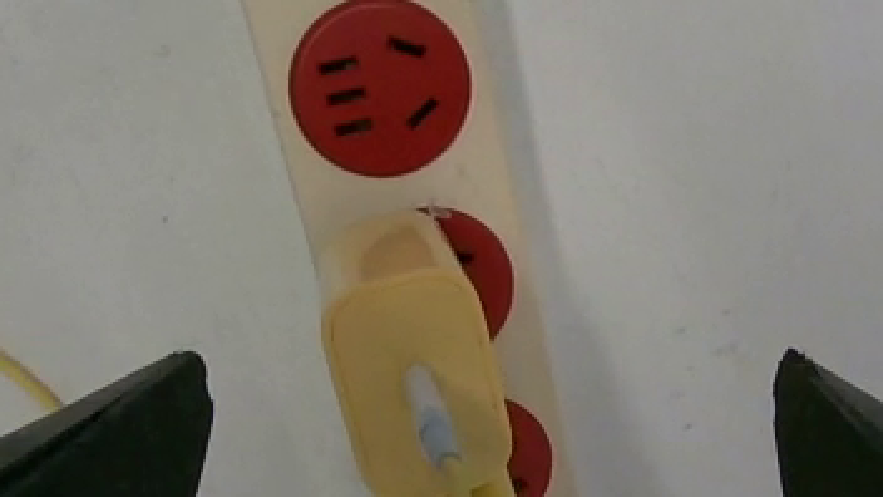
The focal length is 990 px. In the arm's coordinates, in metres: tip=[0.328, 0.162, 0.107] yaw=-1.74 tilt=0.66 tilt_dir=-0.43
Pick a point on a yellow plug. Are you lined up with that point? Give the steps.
Yellow plug: pixel (405, 304)
Going straight down, the gripper lands at: (471, 342)
Offset right in the image ≈ -0.011 m
Offset up in the image ≈ 0.007 m
Image right, in the arm's axes = (cos(yaw), sin(yaw)) = (cos(-1.74), sin(-1.74)) = (-0.168, -0.986)
Image up, in the arm's axes = (-sin(yaw), cos(yaw)) = (0.986, -0.168)
Move = offset right * image right + offset up * image up = -0.011 * (-0.168, -0.986) + 0.007 * (0.986, -0.168) = (0.009, 0.010) m
Goal = tip + move = (0.328, 0.162) + (0.009, 0.010) = (0.337, 0.172) m
Length of the move = sqrt(0.009^2 + 0.010^2) = 0.013 m
Lined up (within 0.02 m)? 0.013 < 0.02, so yes
